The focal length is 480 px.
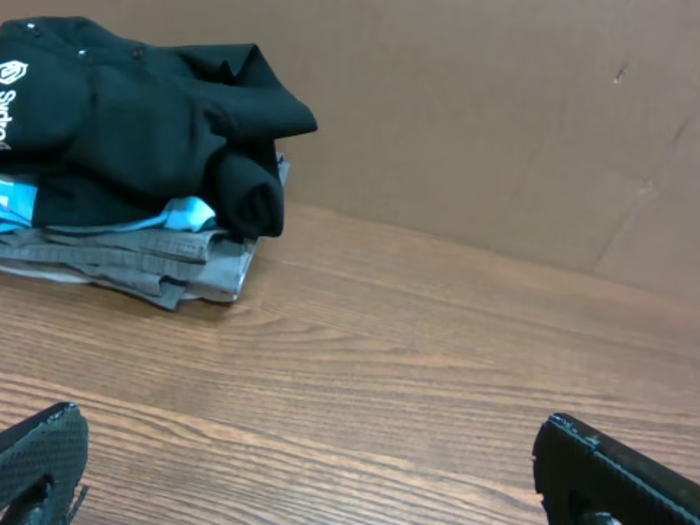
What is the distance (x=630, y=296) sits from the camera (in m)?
0.636

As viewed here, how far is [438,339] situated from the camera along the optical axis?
1.427 ft

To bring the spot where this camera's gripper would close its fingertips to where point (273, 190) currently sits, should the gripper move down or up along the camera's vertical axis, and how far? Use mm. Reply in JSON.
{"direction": "up", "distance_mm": 86}

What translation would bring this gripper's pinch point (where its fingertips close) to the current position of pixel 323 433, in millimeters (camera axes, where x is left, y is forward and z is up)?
(10, 212, -77)

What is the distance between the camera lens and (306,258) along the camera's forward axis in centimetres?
49.7

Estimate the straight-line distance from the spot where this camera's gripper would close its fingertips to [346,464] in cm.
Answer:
21.7

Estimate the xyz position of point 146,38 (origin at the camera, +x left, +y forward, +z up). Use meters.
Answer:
(0.229, 0.514, 0.252)

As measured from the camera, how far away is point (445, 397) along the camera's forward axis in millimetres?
370

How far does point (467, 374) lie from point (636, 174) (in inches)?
14.45

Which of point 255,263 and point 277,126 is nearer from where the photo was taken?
point 277,126

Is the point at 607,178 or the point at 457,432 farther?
the point at 607,178

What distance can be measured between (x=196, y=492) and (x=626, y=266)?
62.1 centimetres

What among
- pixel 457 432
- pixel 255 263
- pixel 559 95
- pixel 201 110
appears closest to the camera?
pixel 201 110

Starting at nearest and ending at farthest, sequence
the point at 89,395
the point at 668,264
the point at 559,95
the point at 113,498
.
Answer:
the point at 113,498 < the point at 89,395 < the point at 559,95 < the point at 668,264

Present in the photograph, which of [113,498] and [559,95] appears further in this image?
[559,95]

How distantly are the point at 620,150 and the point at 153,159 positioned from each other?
528 millimetres

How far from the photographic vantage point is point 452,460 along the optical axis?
319mm

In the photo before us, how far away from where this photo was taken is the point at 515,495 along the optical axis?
0.309 metres

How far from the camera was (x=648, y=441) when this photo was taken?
395mm

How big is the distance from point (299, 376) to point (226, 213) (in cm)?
13.0

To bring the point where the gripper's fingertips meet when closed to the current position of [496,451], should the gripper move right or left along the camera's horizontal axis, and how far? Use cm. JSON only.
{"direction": "right", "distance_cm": 11.0}

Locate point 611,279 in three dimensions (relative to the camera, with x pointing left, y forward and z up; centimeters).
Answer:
(-35.4, 66.8, -2.3)

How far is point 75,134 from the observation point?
11.30 inches

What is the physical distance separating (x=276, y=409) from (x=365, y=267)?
0.747 ft

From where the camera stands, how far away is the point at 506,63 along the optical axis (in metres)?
0.524

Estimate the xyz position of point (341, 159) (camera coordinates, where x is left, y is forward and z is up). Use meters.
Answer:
(0.011, 0.587, 0.127)

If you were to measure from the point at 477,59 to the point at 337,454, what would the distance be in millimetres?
434
